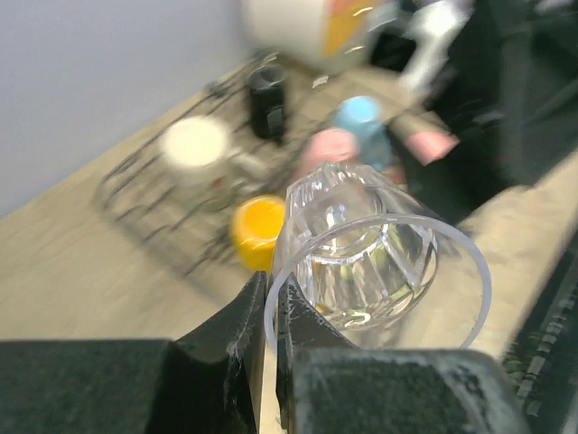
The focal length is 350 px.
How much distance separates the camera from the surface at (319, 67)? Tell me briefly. The scene depth at the surface at (319, 67) is 66.7cm.
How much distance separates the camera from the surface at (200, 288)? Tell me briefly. The scene depth at the surface at (200, 288) is 51.4cm.
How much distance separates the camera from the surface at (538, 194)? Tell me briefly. The scene depth at the surface at (538, 194) is 62.8cm.
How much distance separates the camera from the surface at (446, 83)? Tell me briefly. The scene depth at the surface at (446, 83) is 25.7cm.
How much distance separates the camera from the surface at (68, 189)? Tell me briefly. The scene depth at the surface at (68, 189) is 58.7cm.
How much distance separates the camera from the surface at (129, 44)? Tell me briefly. The scene depth at the surface at (129, 44) is 54.8cm.
